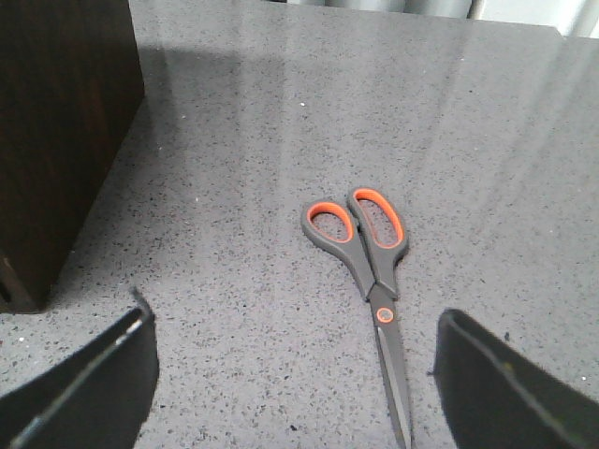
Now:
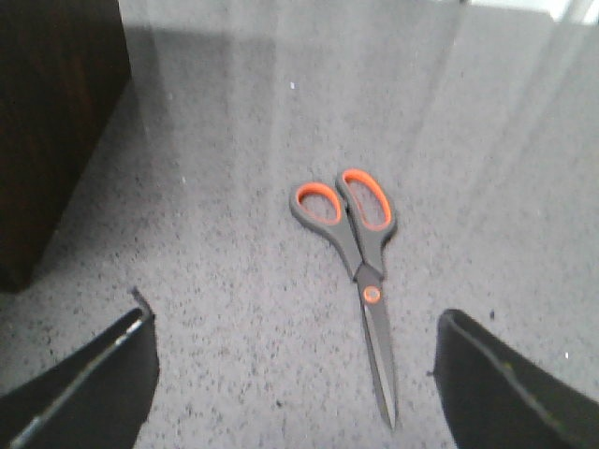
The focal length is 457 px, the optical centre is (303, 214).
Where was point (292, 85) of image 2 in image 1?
[302, 103]
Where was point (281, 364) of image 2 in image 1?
[295, 386]
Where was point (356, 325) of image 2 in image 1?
[369, 346]
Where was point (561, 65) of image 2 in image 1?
[569, 80]
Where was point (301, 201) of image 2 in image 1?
[313, 220]
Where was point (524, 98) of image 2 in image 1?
[534, 115]
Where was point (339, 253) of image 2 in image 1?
[351, 272]
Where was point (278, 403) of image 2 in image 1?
[292, 427]
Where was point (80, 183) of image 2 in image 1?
[94, 204]
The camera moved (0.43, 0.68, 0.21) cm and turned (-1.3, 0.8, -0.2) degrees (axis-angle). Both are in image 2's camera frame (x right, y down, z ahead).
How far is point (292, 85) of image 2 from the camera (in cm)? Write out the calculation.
In image 1: (302, 103)
Lens distortion: small
With the camera's turn undone = (302, 103) rotated by (1.3, -0.8, 0.2) degrees = (296, 92)
Parallax in y = 92 - 85 = 7 px, too small to triangulate
Depth ≈ 46.4 cm
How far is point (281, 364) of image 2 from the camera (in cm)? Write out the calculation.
In image 1: (295, 386)
Lens distortion: small
With the camera's turn undone = (295, 386) rotated by (1.3, -0.8, 0.2) degrees = (288, 374)
Parallax in y = 374 - 364 = 10 px
Pixels from centre = 374 - 214 = 160 px
Depth = (focal length · move down - pixels from centre · move ahead) / parallax = (457 · 0.68 - 160 · 0.21) / 10 = (310.76 - 33.6) / 10 = 277.16 / 10 = 27.7 cm
